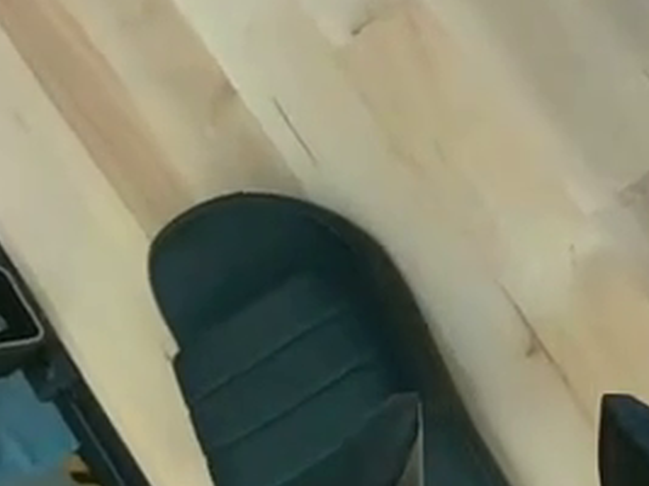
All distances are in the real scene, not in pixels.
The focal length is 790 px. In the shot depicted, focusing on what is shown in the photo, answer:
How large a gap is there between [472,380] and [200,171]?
154 millimetres

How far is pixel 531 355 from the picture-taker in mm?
312

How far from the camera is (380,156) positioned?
0.341 meters

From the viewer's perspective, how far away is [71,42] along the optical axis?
15.82 inches

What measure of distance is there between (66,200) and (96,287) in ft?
0.144

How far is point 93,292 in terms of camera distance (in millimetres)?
392

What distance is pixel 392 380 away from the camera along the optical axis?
0.924 feet

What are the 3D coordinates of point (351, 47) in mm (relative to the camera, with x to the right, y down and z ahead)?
(13, -83, 348)

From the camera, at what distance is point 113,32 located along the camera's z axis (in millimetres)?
393

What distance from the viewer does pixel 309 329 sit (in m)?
0.292

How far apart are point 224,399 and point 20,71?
0.683ft

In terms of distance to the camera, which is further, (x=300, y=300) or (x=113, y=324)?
(x=113, y=324)

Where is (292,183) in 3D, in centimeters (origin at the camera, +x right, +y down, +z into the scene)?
(-1.2, -2.6, 35.6)

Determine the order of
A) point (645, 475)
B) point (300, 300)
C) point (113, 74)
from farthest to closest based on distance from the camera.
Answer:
point (113, 74) > point (300, 300) > point (645, 475)

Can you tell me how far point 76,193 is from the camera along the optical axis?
397 mm

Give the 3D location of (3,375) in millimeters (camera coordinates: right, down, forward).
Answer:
(-141, 60, 380)

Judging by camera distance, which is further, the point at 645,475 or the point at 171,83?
the point at 171,83

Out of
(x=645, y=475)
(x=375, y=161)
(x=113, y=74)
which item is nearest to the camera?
(x=645, y=475)

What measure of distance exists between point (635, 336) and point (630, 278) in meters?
0.023

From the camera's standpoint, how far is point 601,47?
30.8cm

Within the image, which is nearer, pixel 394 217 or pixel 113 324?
pixel 394 217

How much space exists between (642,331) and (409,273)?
0.323 ft

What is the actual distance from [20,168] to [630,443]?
0.373 m
